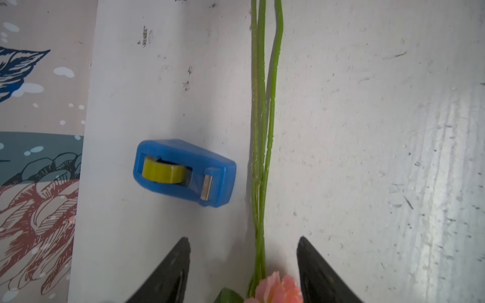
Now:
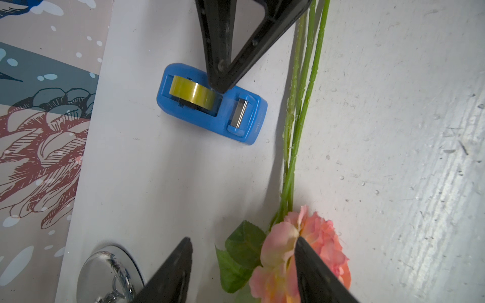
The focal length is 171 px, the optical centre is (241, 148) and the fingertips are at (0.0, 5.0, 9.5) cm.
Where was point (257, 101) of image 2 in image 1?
[223, 169]
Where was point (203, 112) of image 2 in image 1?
[176, 184]
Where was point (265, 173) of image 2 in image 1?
[241, 229]
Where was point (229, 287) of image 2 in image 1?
out of view
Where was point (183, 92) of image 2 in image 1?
[154, 175]
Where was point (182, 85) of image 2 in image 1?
[152, 169]
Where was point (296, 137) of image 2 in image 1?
[261, 202]
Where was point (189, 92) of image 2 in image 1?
[159, 174]
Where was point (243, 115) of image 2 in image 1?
[210, 188]
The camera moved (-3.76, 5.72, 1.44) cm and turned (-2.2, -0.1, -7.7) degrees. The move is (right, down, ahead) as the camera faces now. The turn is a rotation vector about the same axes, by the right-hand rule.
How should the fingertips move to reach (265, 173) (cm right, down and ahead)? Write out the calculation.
Same point in image 1: (241, 229)
Lens distortion: small
Corrected for the turn = (241, 229) rotated by (2.2, 0.1, 7.7) degrees = (231, 220)
Disparity in y = 220 - 173 = 47 px
Pixels from centre = 220 - 148 = 72 px
Depth = (focal length · move down - pixels from centre · move ahead) / disparity = (171 · 5.72 - 72 · 1.44) / 47 = (978.12 - 103.68) / 47 = 874.44 / 47 = 18.6 cm
Right of the camera = (x - centre x) · depth / focal length = (265 - 241) · 18.6 / 171 = 2.6 cm
Down from the camera = (y - centre y) · depth / focal length = (173 - 148) · 18.6 / 171 = 2.7 cm
Offset = (right, down, depth) - fingertips = (2.6, 2.7, 18.6) - (0.0, 5.0, 9.5) = (2.6, -2.3, 9.1) cm
Is that point where the fingertips would close? no
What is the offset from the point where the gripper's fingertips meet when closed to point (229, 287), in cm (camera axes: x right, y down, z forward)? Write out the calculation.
Same point in image 1: out of view, so can't triangulate
Depth by eye ≈ 14.4 cm
Right of the camera ≈ -1.0 cm
Down from the camera ≈ 11.0 cm
Offset = (right, down, depth) - fingertips = (-1.0, 11.0, 14.4) - (0.0, 5.0, 9.5) = (-1.0, 6.0, 4.9) cm
Is that point where the fingertips would close? no
